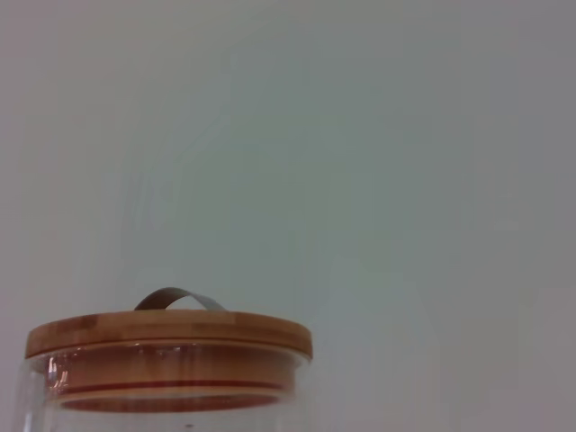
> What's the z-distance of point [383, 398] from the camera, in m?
0.401 m.
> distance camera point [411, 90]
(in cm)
45.8 cm.
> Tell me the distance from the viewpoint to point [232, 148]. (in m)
0.487 m.
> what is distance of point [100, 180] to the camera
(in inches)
19.5 in.
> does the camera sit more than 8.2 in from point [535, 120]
Yes.
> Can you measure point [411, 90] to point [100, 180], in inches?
11.3 in.
